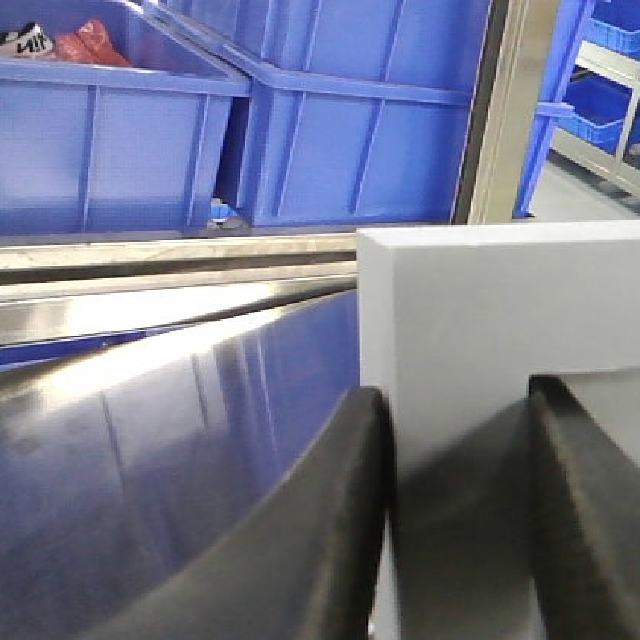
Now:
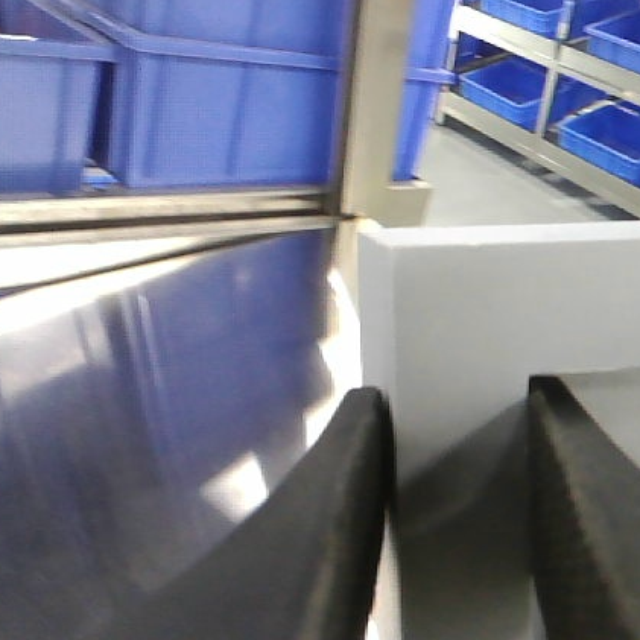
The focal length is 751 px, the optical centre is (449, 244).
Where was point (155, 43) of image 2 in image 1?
[289, 79]
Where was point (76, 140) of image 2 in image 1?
[206, 177]
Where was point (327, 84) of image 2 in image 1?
[451, 119]
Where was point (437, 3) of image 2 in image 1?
[566, 37]
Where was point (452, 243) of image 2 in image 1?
moved
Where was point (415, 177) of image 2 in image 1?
[530, 214]
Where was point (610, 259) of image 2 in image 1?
moved
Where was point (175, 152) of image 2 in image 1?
[300, 189]
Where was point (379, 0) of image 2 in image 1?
[518, 35]
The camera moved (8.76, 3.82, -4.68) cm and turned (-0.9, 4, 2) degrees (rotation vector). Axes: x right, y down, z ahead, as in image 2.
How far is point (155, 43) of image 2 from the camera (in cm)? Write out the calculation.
Same point in image 1: (289, 79)
Lens distortion: small
With the camera's turn undone = (289, 79) rotated by (0.9, -4, -2) degrees = (227, 70)
Shift in x = 227 − 155 = 72 px
Pixels from centre = 227 − 449 = -222 px
Depth = (focal length × move right − pixels from centre × move ahead) ÷ shift = (751 × 8.76 − (-222) × (-4.68)) ÷ 72 = (6578.76 − 1038.96) ÷ 72 = 5539.8 ÷ 72 = 76.9 cm
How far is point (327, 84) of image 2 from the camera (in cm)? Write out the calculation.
Same point in image 1: (451, 119)
Lens distortion: small
With the camera's turn undone = (451, 119) rotated by (0.9, -4, -2) degrees = (394, 107)
Shift in x = 394 − 327 = 67 px
Pixels from centre = 394 − 449 = -55 px
Depth = (focal length × move right − pixels from centre × move ahead) ÷ shift = (751 × 8.76 − (-55) × (-4.68)) ÷ 67 = (6578.76 − 257.4) ÷ 67 = 6321.36 ÷ 67 = 94.3 cm
